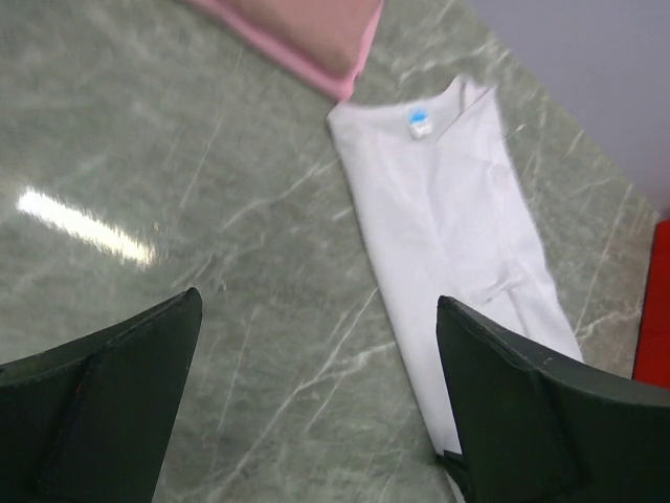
Prompt: Is the white cloth @ 447,225 leftward or rightward of the gripper?
Response: right

Prompt: Is the gripper going to be short of the white cloth @ 447,225 even after moving 100 mm in the direction it points?
Response: yes

